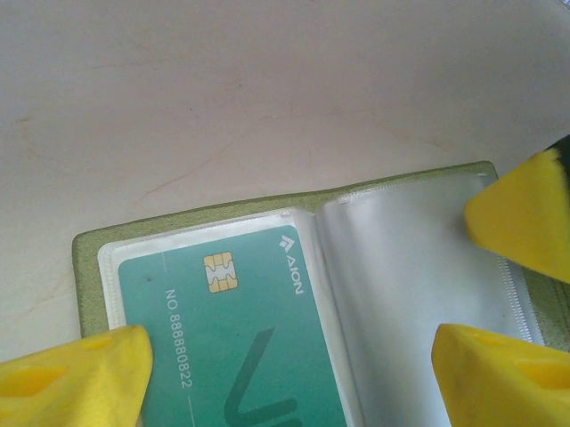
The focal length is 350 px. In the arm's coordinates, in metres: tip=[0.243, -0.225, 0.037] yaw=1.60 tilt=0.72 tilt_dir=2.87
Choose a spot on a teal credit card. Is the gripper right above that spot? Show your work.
Teal credit card: pixel (240, 338)
Going straight down, the gripper lands at: (276, 336)
Offset right in the image ≈ -0.012 m
Offset up in the image ≈ 0.000 m
Image right, in the arm's axes = (cos(yaw), sin(yaw)) = (cos(1.60), sin(1.60)) = (-0.029, 1.000)
Image up, in the arm's axes = (-sin(yaw), cos(yaw)) = (-1.000, -0.029)
Move = offset right × image right + offset up × image up = -0.012 × (-0.029, 1.000) + 0.000 × (-1.000, -0.029) = (0.000, -0.012) m
New position = tip + move = (0.243, -0.225) + (0.000, -0.012) = (0.243, -0.237) m
Length of the move = √(0.000² + (-0.012)²) = 0.012 m
Lined up (within 0.02 m)? 0.012 < 0.02, so yes
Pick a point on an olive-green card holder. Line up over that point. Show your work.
Olive-green card holder: pixel (223, 212)
Going straight down, the gripper lands at: (276, 336)
Offset right in the image ≈ -0.018 m
Offset up in the image ≈ 0.042 m
Image right, in the arm's axes = (cos(yaw), sin(yaw)) = (cos(1.60), sin(1.60)) = (-0.029, 1.000)
Image up, in the arm's axes = (-sin(yaw), cos(yaw)) = (-1.000, -0.029)
Move = offset right × image right + offset up × image up = -0.018 × (-0.029, 1.000) + 0.042 × (-1.000, -0.029) = (-0.041, -0.019) m
New position = tip + move = (0.243, -0.225) + (-0.041, -0.019) = (0.202, -0.244) m
Length of the move = √((-0.041)² + (-0.019)²) = 0.045 m
Lined up already (within 0.02 m)? 0.045 ≥ 0.02, so no
